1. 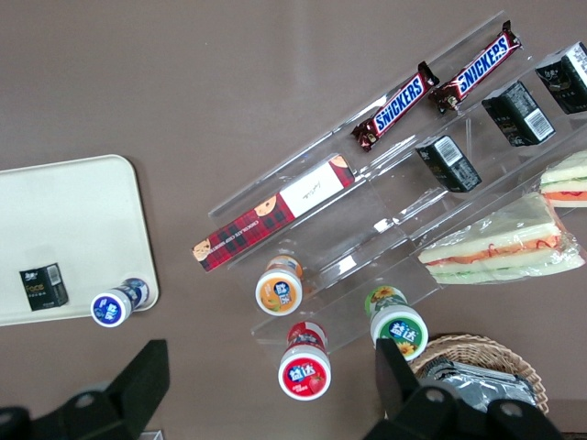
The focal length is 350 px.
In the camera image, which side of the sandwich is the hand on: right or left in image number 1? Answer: left
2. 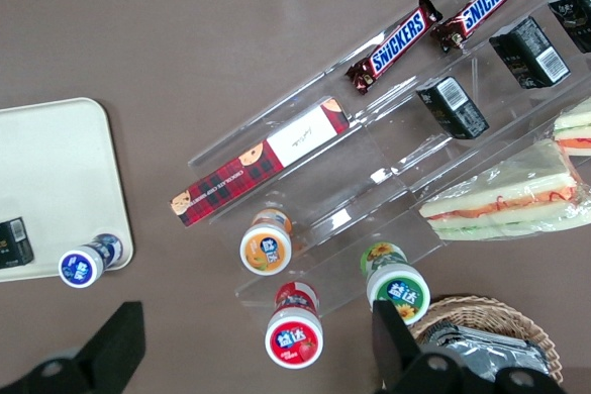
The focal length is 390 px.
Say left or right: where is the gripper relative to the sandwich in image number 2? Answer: left
